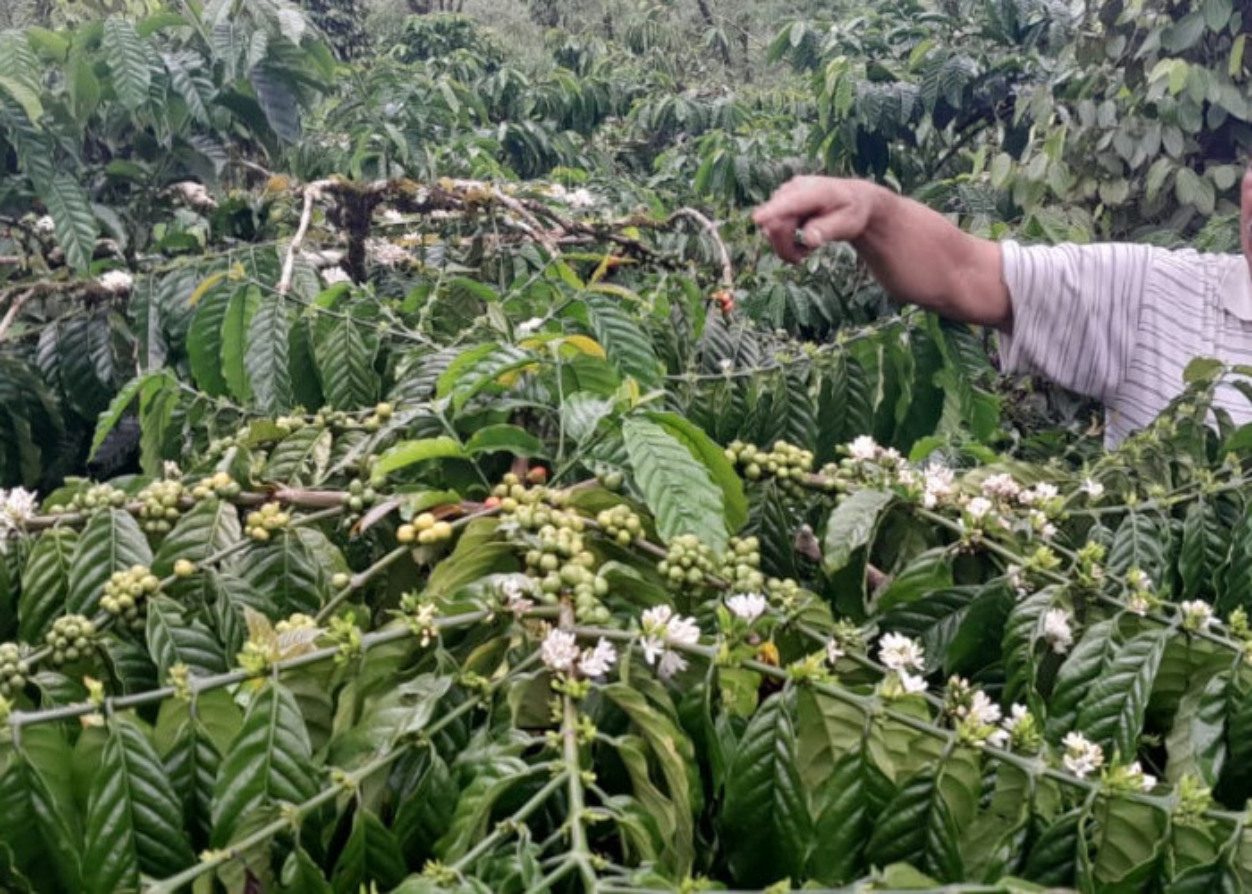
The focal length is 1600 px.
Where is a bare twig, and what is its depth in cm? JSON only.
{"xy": [299, 233], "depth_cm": 242.6}
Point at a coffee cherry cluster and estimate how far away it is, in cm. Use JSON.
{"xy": [553, 546], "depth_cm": 152.1}
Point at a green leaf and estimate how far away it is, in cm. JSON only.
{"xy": [766, 800], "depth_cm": 141.0}
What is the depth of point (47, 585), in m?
1.64
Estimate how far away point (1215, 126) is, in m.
3.62
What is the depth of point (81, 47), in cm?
273.9
